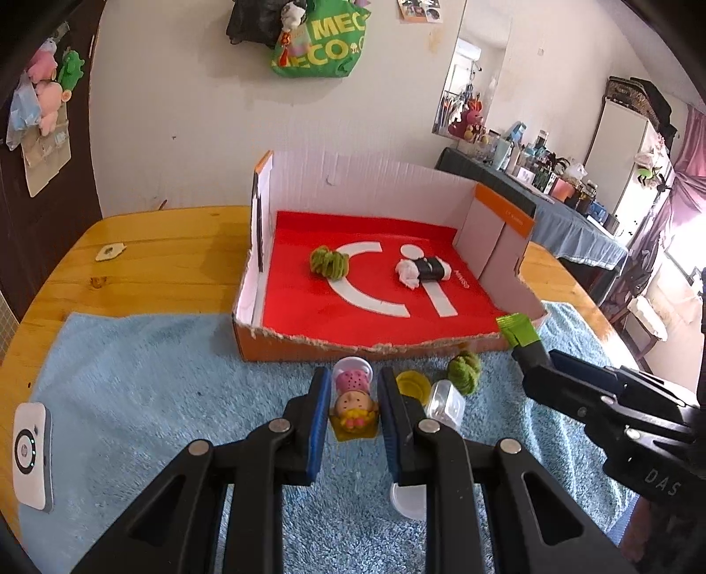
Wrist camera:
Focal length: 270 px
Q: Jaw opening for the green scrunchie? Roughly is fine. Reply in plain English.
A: Maybe 42 millimeters.
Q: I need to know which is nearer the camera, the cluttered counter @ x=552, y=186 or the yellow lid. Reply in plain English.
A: The yellow lid is closer to the camera.
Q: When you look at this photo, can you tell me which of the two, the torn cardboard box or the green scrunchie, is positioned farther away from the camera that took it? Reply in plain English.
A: Farther: the torn cardboard box
